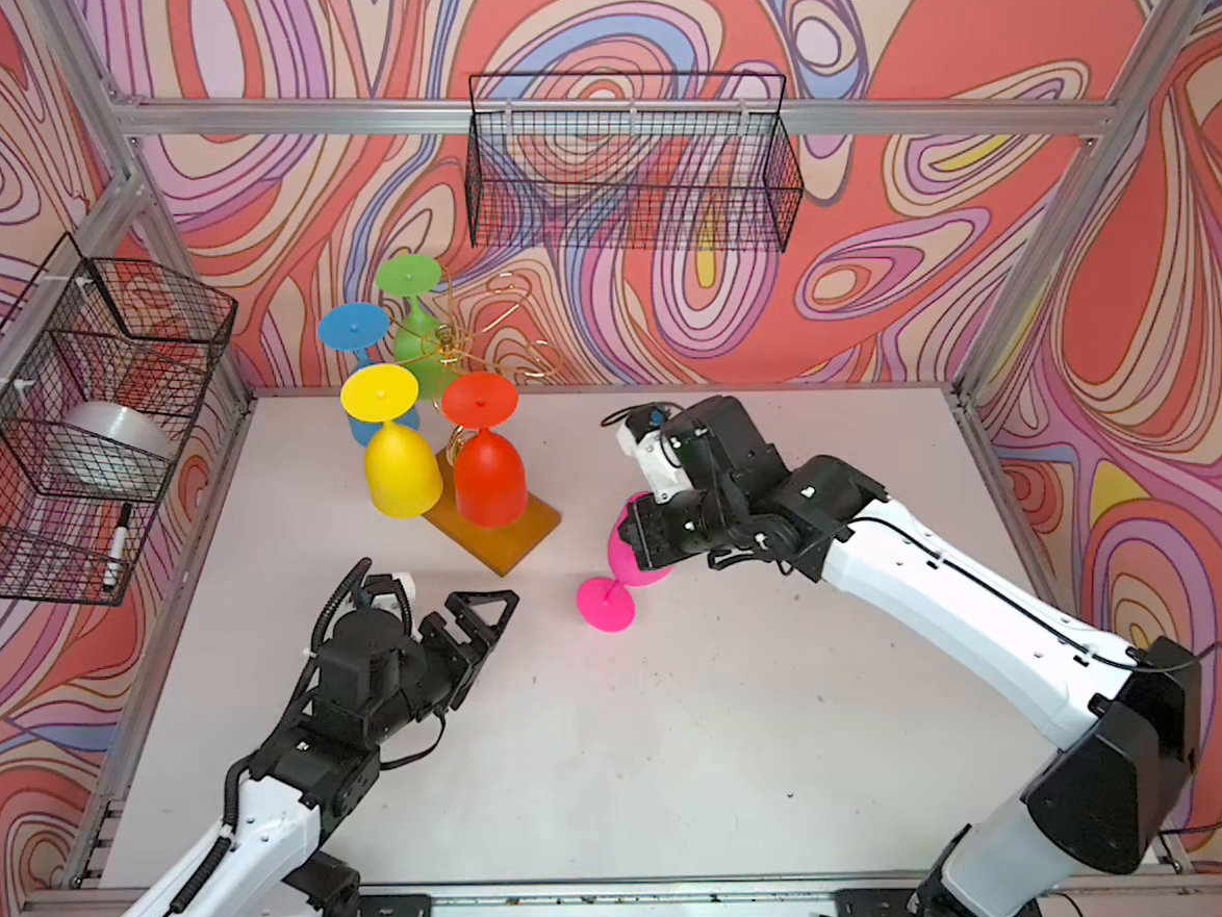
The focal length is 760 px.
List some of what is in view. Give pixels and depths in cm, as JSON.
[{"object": "red plastic wine glass", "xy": [492, 486], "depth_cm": 84.0}, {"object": "yellow plastic wine glass", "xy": [405, 480], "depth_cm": 84.0}, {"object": "blue plastic wine glass", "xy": [358, 328], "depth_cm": 82.4}, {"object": "green plastic wine glass", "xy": [418, 342], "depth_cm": 84.1}, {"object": "wooden rack base board", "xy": [504, 549], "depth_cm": 102.6}, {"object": "gold wire glass rack", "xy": [467, 320], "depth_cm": 118.3}]
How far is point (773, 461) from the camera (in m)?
0.60
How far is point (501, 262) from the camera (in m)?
1.11
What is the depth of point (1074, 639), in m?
0.46
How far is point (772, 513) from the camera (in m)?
0.56
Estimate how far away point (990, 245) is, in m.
1.10
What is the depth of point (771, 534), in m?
0.55
